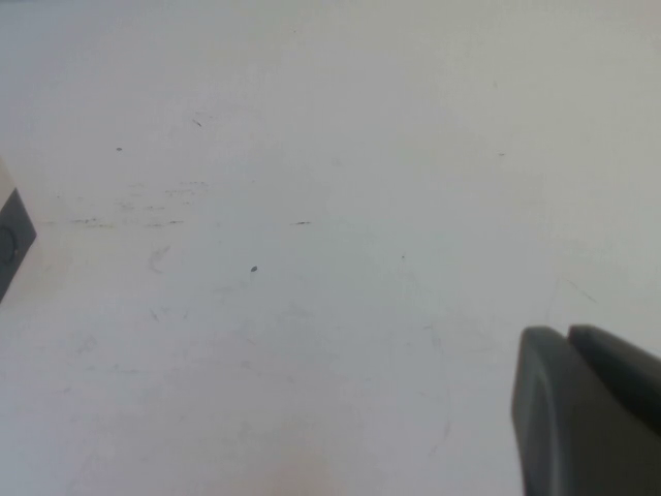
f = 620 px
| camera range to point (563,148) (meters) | 0.414 |
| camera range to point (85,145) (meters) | 0.466 |
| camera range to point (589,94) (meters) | 0.460 |
